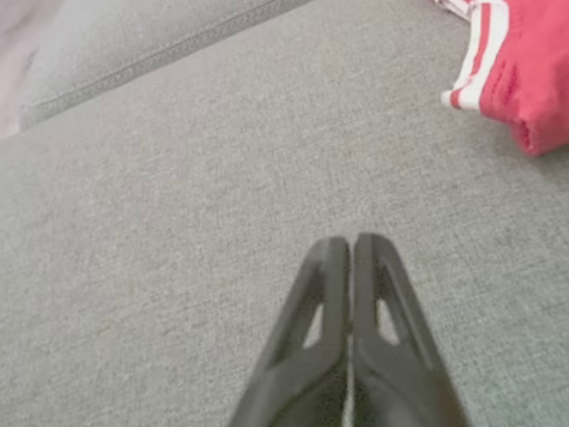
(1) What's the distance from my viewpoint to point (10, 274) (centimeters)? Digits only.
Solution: 29.4
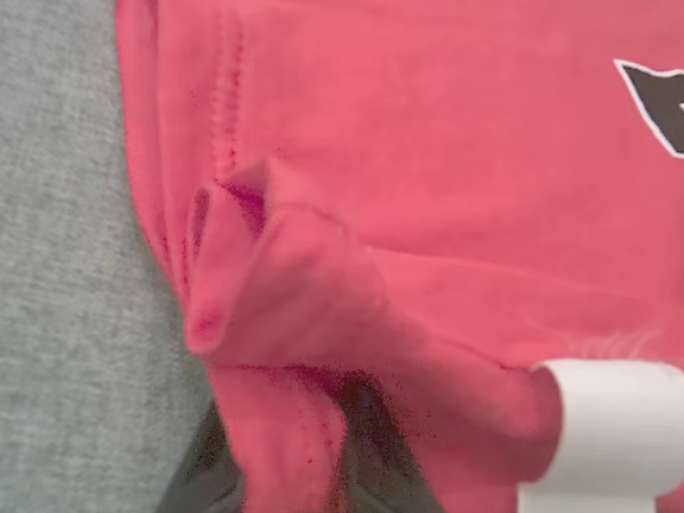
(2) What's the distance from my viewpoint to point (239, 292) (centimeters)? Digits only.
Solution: 7.7
